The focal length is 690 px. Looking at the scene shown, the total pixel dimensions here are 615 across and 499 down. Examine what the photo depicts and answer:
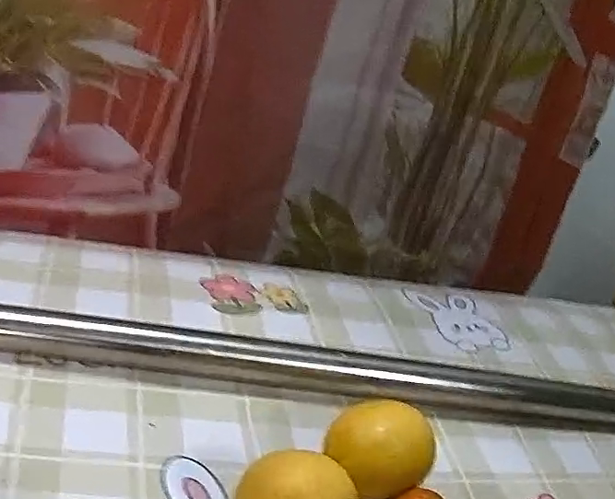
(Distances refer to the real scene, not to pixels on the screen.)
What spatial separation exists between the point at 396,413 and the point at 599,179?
853mm

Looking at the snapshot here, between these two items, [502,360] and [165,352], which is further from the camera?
[502,360]

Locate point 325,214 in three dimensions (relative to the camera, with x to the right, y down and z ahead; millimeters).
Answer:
(19, -37, 734)

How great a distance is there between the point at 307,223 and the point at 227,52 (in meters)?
0.206

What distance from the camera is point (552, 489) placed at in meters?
0.397

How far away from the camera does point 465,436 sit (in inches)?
16.47

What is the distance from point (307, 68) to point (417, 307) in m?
0.249

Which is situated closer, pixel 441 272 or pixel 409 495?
pixel 409 495

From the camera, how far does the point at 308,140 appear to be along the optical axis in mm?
684

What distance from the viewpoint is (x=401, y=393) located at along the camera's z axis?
419 mm

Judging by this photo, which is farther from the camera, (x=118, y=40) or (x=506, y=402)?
(x=118, y=40)

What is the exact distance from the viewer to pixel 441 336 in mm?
521

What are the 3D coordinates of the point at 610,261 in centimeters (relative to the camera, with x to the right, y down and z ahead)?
(52.5, 0.5, 112.2)

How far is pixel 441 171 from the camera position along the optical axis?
749 millimetres

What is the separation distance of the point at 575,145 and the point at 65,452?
0.683 metres

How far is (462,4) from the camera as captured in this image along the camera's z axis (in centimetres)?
65.5

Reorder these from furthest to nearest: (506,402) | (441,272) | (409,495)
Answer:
(441,272), (506,402), (409,495)

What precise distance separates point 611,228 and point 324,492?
97.6 cm

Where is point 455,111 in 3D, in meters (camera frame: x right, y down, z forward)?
(0.157, -0.147, 0.715)

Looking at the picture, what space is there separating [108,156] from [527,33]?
0.448m

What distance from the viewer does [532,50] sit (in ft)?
2.307

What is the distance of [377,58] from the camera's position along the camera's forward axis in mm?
661

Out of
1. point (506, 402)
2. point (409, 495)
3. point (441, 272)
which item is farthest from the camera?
point (441, 272)
